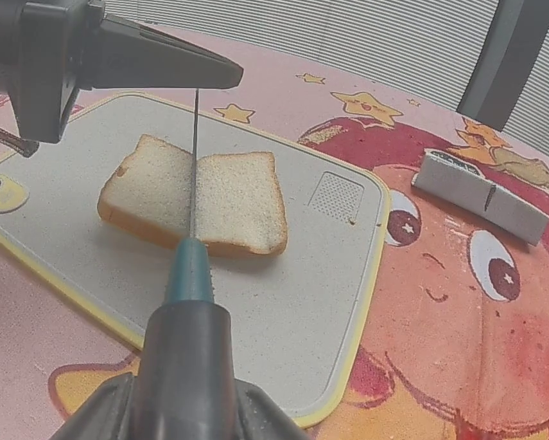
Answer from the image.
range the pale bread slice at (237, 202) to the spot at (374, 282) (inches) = 3.4
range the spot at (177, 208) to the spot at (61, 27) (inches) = 4.1
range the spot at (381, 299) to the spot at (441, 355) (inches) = 1.7
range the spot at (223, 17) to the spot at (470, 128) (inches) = 30.5
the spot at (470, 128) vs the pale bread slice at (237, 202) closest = pale bread slice at (237, 202)
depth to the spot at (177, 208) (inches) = 6.6
